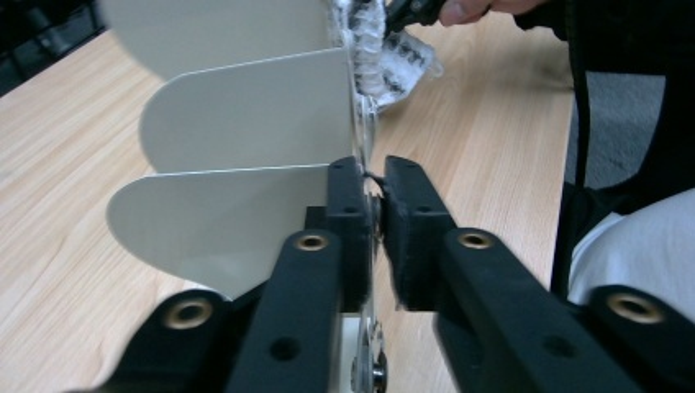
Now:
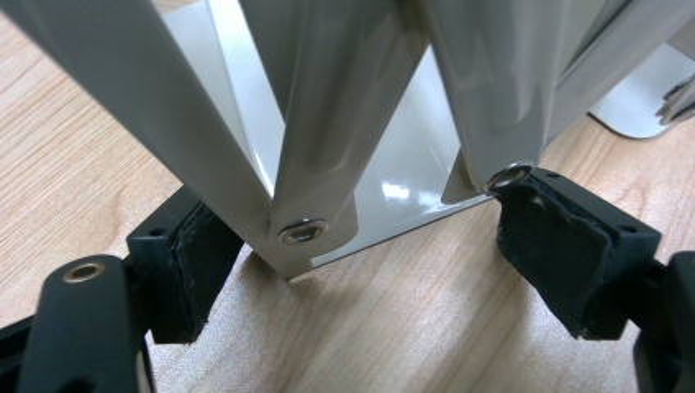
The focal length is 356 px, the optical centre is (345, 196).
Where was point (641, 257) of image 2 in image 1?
on the gripper
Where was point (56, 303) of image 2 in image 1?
on the gripper
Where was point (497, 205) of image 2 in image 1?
hidden
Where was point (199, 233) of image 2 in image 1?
on the gripper
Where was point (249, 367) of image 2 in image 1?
out of view
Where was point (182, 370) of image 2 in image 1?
out of view
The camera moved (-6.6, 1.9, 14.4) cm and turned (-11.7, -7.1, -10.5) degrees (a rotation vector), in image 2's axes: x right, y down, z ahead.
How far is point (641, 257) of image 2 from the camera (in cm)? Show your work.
In image 1: it moves with the camera, so can't triangulate
Estimated depth ≈ 6.4 cm
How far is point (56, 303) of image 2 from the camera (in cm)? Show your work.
In image 1: it moves with the camera, so can't triangulate
Estimated depth ≈ 5.5 cm
